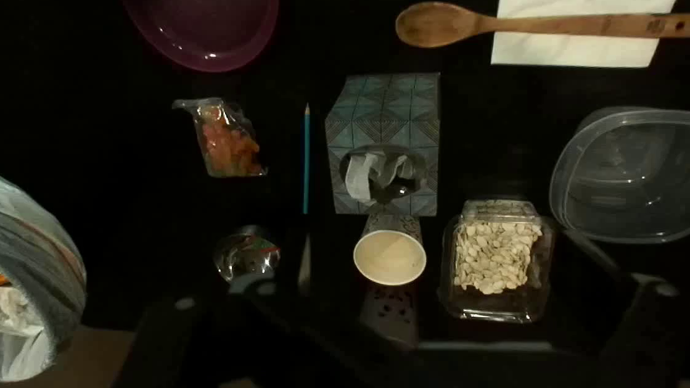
[request] distance camera the surface at x=510, y=45
[reply] approx. 49.2 cm
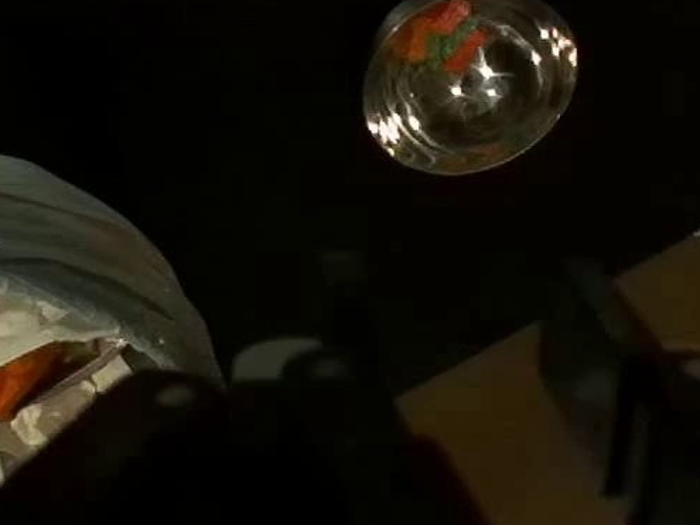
[request] distance camera the surface at x=410, y=379
[reply] approx. 83.1 cm
